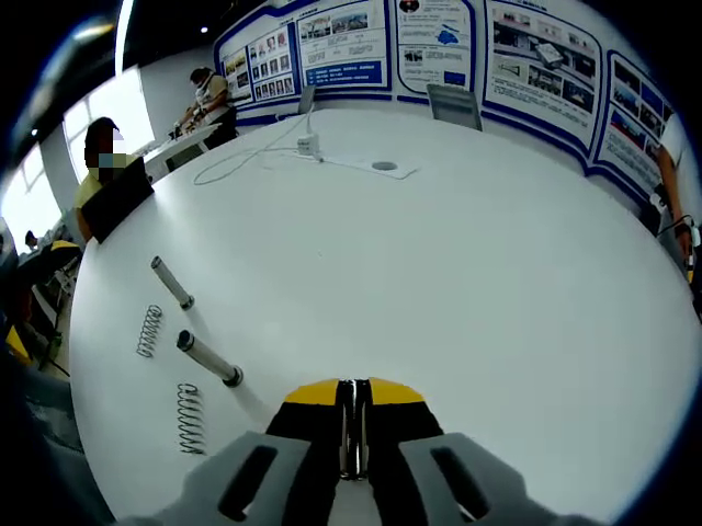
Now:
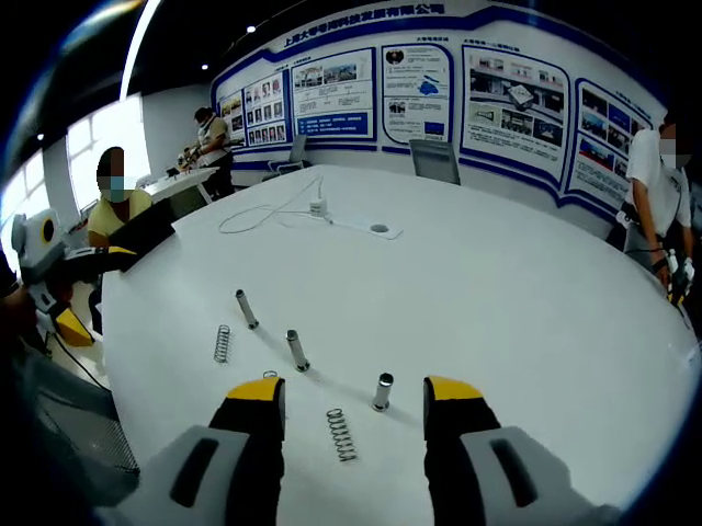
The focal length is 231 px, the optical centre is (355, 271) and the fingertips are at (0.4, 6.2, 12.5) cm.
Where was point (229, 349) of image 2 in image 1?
[157, 338]
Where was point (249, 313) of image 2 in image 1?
[177, 289]
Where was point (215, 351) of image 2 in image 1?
[139, 341]
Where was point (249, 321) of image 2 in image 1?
[180, 300]
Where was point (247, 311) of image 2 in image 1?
[173, 286]
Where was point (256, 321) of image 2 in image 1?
[190, 299]
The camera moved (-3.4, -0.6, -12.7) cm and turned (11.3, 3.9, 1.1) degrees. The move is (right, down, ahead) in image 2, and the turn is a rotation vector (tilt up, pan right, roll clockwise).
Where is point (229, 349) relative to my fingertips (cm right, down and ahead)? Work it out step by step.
In image 1: (157, 338)
Lens distortion: too large to triangulate
Depth ≈ 24.8 cm
Right of the camera ≈ -15.8 cm
Down from the camera ≈ 9.9 cm
Offset = (right, down, depth) - fingertips = (-15.8, 9.9, 24.8) - (0.4, 6.2, 12.5) = (-16.2, 3.7, 12.3) cm
Between the fingers? no
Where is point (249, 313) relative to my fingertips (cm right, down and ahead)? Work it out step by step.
In image 1: (177, 289)
Lens distortion: too large to triangulate
Depth ≈ 26.7 cm
Right of the camera ≈ -13.4 cm
Down from the camera ≈ 5.4 cm
Offset = (right, down, depth) - fingertips = (-13.4, 5.4, 26.7) - (0.4, 6.2, 12.5) = (-13.8, -0.8, 14.2) cm
Between the fingers? no
